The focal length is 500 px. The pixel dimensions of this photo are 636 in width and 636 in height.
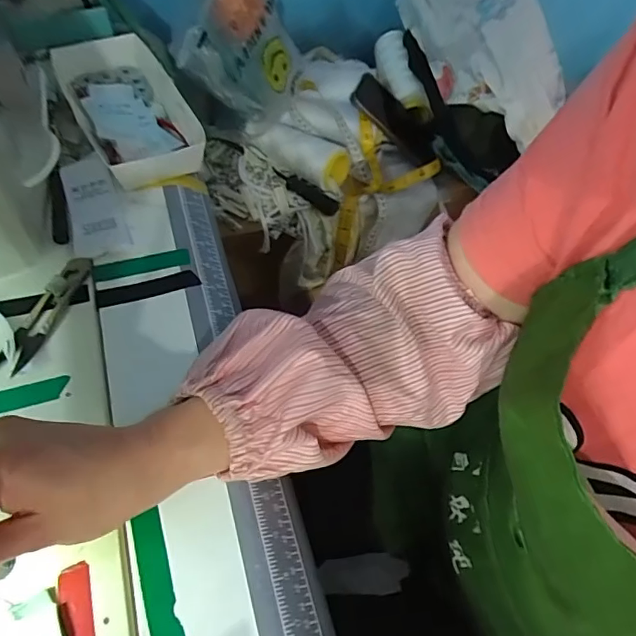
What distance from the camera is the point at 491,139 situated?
28.51 inches

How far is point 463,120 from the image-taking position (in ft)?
2.39

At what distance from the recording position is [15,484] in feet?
0.75

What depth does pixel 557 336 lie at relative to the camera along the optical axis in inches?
9.27

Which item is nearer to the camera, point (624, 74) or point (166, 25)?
point (624, 74)

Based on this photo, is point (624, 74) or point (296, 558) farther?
point (296, 558)

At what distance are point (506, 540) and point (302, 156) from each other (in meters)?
0.56

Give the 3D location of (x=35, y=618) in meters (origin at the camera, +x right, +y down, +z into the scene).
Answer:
(-0.154, 0.164, 0.268)

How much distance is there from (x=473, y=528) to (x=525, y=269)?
23.2 centimetres

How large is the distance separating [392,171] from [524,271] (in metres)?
0.51

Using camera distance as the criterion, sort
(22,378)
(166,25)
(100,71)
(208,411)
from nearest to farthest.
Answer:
(208,411) → (22,378) → (100,71) → (166,25)

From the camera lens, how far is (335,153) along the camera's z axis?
0.71 meters

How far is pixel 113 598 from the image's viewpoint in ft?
0.91

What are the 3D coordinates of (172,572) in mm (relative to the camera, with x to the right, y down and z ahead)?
(-84, 147, 283)

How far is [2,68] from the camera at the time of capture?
1.200 feet

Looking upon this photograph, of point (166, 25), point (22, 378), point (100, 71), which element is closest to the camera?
point (22, 378)

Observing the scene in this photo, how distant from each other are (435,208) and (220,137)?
333mm

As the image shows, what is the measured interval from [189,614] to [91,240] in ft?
0.98

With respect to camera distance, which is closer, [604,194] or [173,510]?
[604,194]

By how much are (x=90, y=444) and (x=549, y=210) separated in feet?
0.84

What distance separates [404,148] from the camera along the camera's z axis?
2.584 ft

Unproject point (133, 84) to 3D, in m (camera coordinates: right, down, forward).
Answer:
(-0.188, -0.238, 0.528)

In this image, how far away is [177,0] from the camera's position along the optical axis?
727 mm
